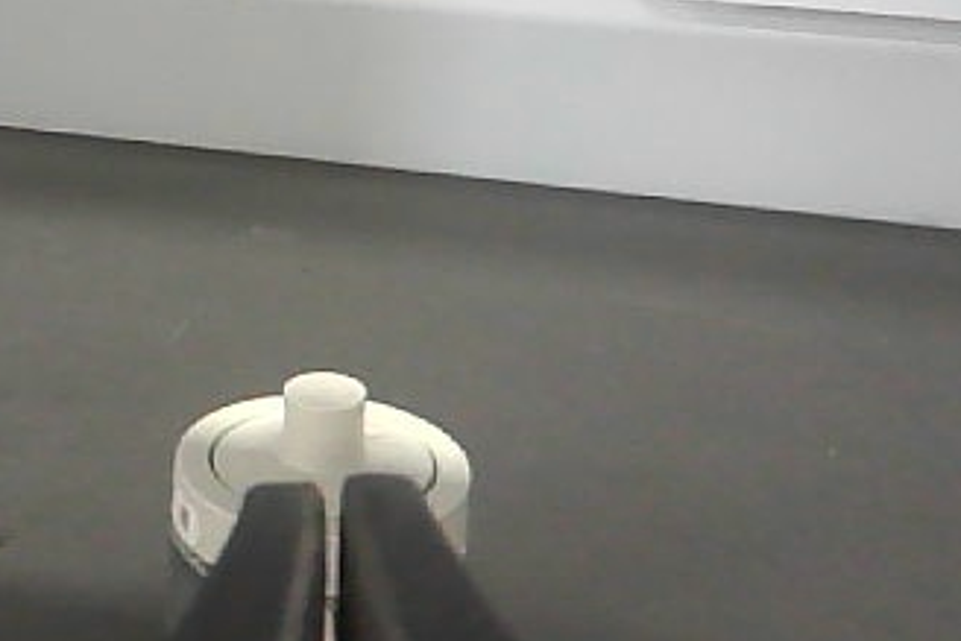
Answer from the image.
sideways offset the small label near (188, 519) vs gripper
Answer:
Seen from the wrist camera, the small label near (188, 519) is offset from the fingertips by 0.03 m left.
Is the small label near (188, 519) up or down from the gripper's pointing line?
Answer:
In gripper coordinates, the vertical direction toward the small label near (188, 519) is down.
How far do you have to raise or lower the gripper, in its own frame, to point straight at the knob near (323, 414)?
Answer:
In gripper coordinates, the vertical correction needed to align with the knob near (323, 414) is 0.11 m down.
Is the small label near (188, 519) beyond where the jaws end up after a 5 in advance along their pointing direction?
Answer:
yes
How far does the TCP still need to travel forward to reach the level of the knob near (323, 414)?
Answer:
The forward offset of the knob near (323, 414) from the gripper's fingertips along the gripper's axis is 0.24 m.
